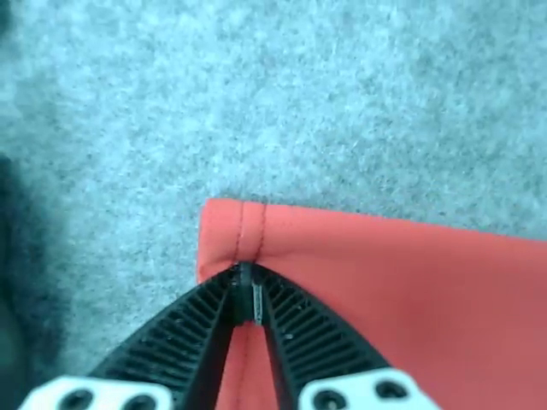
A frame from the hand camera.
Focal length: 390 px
Tell me the distance from the viewpoint to the point at (246, 294). Report lengths in cm. Use a full sentence.
Answer: In this image, the depth of the point at (246, 294) is roughly 11.5 cm.
Less than 5 cm between the lens and the point at (159, 120)?
Answer: no
Q: distance between the point at (159, 120) and the point at (246, 294) (cm)? Use a full sentence.
Answer: A straight line from the point at (159, 120) to the point at (246, 294) would be 5.8 cm long.
The point at (85, 289) from the point at (399, 324), distance (cm)? Use a full sentence.
Answer: The point at (85, 289) and the point at (399, 324) sit about 9.9 cm from each other.
Say the depth of the point at (399, 324). Report lengths in cm. Tell me briefly.
Answer: The point at (399, 324) sits 12.1 cm from the camera.
What is the depth value of the point at (509, 290) (cm)? Tell me briefly.
Answer: The point at (509, 290) is at a depth of 11.8 cm.
